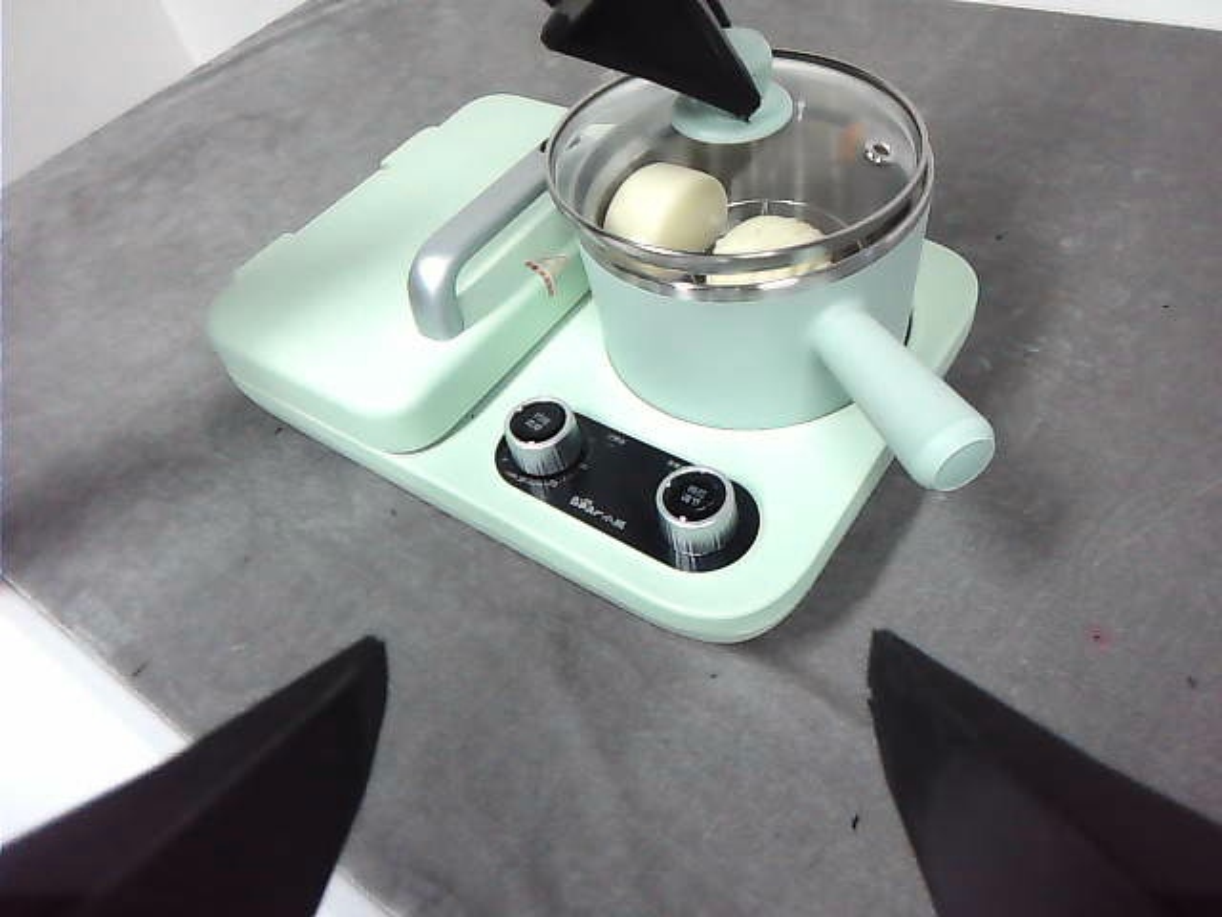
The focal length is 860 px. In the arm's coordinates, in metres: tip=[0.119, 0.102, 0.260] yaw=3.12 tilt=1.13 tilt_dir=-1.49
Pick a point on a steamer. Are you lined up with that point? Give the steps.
Steamer: pixel (737, 333)
Spot straight below the gripper: below the image
Error right in the image ≈ 0.020 m
Error up in the image ≈ 0.212 m
Image right, in the arm's axes = (cos(yaw), sin(yaw)) = (cos(3.12), sin(3.12)) = (-1.000, 0.022)
Image up, in the arm's axes = (-sin(yaw), cos(yaw)) = (-0.022, -1.000)
Move = error right × image right + error up × image up = 0.020 × (-1.000, 0.022) + 0.212 × (-0.022, -1.000) = (-0.025, -0.212) m
New position = tip + move = (0.119, 0.102) + (-0.025, -0.212) = (0.094, -0.110) m
Distance to move = √((-0.025)² + (-0.212)²) = 0.213 m
Lined up (within 0.02 m)? 0.213 ≥ 0.02, so no
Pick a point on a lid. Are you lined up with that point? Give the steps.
Lid: pixel (823, 117)
Spot straight below the gripper: below the image
Error right in the image ≈ 0.071 m
Error up in the image ≈ 0.315 m
Image right, in the arm's axes = (cos(yaw), sin(yaw)) = (cos(3.12), sin(3.12)) = (-1.000, 0.022)
Image up, in the arm's axes = (-sin(yaw), cos(yaw)) = (-0.022, -1.000)
Move = error right × image right + error up × image up = 0.071 × (-1.000, 0.022) + 0.315 × (-0.022, -1.000) = (-0.078, -0.313) m
New position = tip + move = (0.119, 0.102) + (-0.078, -0.313) = (0.041, -0.211) m
Distance to move = √((-0.078)² + (-0.313)²) = 0.323 m
Lined up (within 0.02 m)? 0.323 ≥ 0.02, so no
